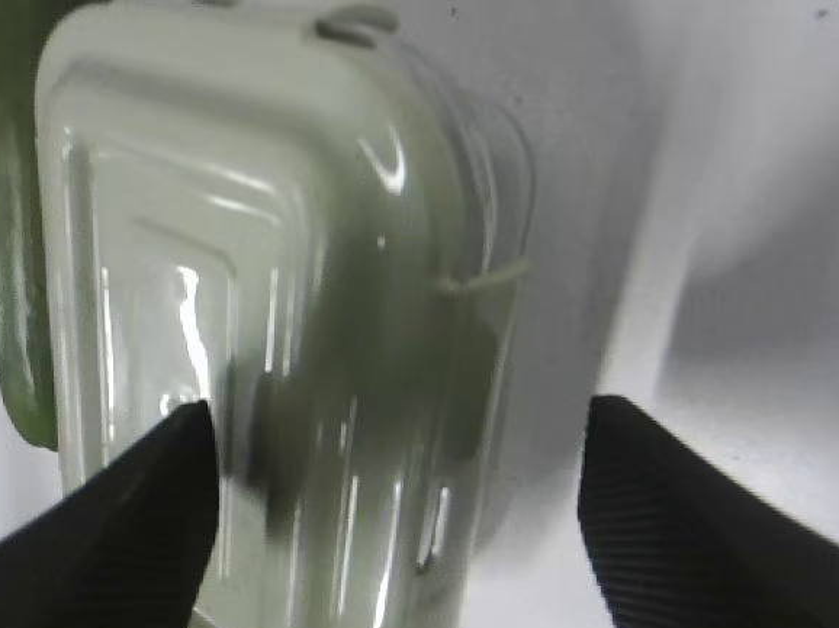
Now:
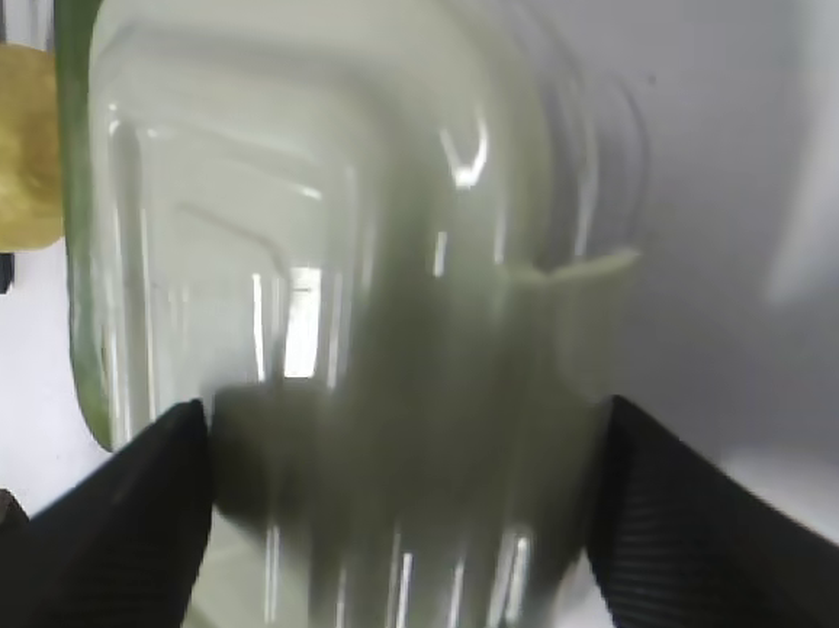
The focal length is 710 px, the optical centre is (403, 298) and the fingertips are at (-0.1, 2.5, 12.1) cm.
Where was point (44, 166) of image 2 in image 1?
out of view
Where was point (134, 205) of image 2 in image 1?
[86, 216]
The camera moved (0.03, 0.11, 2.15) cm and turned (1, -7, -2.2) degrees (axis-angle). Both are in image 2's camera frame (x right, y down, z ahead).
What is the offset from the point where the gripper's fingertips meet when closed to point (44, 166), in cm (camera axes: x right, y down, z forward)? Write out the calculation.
In image 1: out of view, so can't triangulate
Depth ~ 23.9 cm
Right of the camera = (x - centre x) * depth / focal length = (44 - 403) * 23.9 / 710 = -12.1 cm
Down from the camera = (y - centre y) * depth / focal length = (166 - 298) * 23.9 / 710 = -4.4 cm
Offset = (right, down, depth) - fingertips = (-12.1, -4.4, 23.9) - (-0.1, 2.5, 12.1) = (-12.0, -6.9, 11.8) cm
Between the fingers? no
